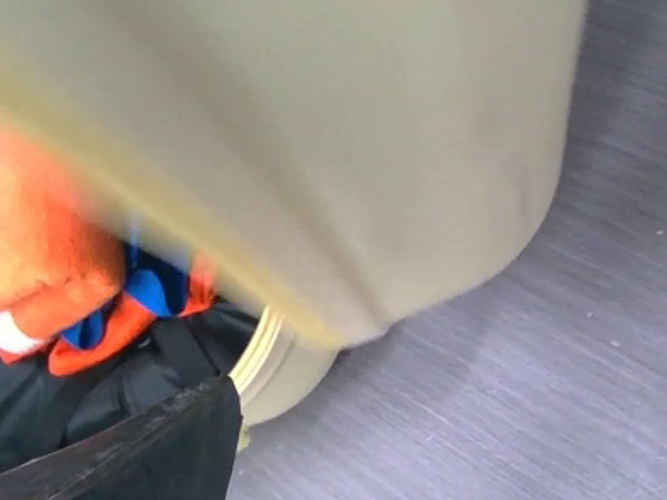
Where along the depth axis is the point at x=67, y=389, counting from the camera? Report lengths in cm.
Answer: 53.0 cm
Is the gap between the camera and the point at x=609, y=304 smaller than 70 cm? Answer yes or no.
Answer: Yes
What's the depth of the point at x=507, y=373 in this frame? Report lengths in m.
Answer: 0.411 m
